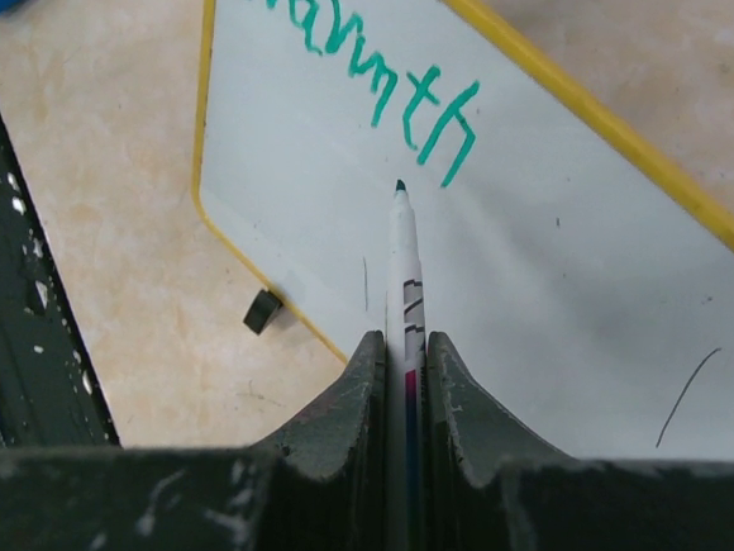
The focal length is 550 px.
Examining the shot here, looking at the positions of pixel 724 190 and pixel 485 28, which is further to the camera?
pixel 724 190

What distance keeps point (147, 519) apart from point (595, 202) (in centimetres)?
16.1

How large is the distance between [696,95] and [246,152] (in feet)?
0.871

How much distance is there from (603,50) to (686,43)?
0.051 meters

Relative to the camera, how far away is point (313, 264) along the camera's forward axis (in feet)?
0.944

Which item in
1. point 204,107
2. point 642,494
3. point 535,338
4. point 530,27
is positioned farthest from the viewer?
point 530,27

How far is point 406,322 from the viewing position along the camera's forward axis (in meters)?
0.134

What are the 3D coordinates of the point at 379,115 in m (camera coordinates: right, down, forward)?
(0.005, -0.059, 0.201)

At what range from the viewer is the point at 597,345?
0.198 metres

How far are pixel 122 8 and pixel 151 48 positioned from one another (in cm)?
3.6

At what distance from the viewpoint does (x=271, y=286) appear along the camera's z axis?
33.0 cm

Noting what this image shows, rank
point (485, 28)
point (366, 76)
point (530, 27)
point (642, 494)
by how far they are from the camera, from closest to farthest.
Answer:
point (642, 494) < point (485, 28) < point (366, 76) < point (530, 27)

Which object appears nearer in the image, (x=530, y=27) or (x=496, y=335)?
(x=496, y=335)

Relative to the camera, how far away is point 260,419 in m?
0.350

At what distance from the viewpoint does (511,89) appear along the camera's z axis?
16.1 cm

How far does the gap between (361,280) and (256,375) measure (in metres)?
0.121

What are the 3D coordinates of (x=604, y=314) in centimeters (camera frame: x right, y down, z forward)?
(8.5, 1.4, 18.9)

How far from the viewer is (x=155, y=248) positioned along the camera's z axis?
36.8cm

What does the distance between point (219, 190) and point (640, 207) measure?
0.219 m

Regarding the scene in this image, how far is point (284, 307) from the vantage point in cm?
34.9

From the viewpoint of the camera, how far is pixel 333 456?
2.76 inches

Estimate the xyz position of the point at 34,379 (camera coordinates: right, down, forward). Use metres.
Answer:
(-0.213, 0.067, 0.376)

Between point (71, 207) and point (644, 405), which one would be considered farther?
point (71, 207)
